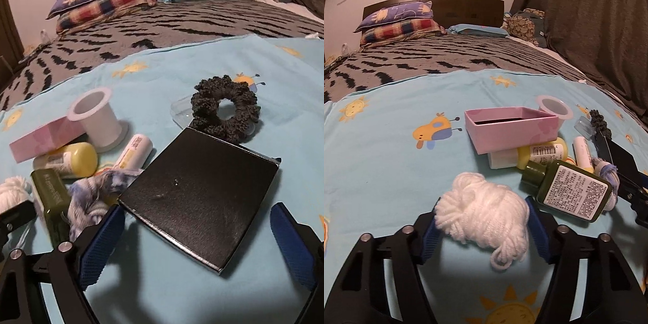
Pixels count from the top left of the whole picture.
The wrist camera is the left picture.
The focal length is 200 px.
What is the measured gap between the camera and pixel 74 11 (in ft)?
3.036

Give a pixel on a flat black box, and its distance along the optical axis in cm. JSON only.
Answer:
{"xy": [201, 196], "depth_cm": 10.2}

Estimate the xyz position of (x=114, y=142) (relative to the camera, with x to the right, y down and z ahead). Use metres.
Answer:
(-0.046, -0.018, 0.185)

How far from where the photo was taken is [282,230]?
8.1 cm

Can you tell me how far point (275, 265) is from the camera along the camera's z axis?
0.084 meters

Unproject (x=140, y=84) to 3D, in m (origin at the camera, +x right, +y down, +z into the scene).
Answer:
(-0.032, -0.103, 0.248)

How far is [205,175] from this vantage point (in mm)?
110

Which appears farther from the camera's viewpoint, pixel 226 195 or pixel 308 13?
pixel 308 13

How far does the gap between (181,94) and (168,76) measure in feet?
0.184

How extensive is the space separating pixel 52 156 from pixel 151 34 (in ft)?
1.440

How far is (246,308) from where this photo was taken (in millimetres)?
75

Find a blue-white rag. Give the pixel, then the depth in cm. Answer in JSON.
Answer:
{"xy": [94, 196], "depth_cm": 11.3}

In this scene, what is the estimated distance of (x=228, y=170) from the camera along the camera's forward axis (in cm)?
10.7

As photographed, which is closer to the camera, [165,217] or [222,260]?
[222,260]

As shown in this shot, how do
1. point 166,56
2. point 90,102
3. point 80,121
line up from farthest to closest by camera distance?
point 166,56 → point 90,102 → point 80,121

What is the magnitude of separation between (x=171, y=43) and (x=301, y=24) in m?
0.498

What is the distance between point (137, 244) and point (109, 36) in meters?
0.733

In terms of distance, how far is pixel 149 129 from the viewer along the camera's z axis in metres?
0.186

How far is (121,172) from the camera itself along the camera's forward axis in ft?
0.419
